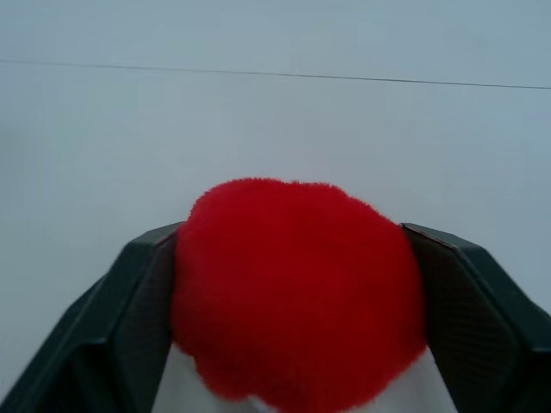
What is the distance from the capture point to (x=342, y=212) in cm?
8.3

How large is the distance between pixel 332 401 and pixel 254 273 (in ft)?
0.095

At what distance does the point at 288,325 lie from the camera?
0.218 feet

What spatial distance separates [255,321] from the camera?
0.067 m

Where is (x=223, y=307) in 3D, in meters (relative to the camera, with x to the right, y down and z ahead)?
(-0.010, 0.021, 0.070)

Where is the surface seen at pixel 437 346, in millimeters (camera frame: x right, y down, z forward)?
(38, 32, 76)

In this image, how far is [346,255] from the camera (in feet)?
0.250

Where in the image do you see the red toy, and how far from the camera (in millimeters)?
(294, 301), 68 millimeters

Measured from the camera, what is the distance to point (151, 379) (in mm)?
67

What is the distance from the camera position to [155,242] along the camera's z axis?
0.072m

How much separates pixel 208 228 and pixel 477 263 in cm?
5.7

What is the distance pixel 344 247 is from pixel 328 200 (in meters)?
0.015

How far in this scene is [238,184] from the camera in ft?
0.302

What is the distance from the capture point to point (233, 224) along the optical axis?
79 mm
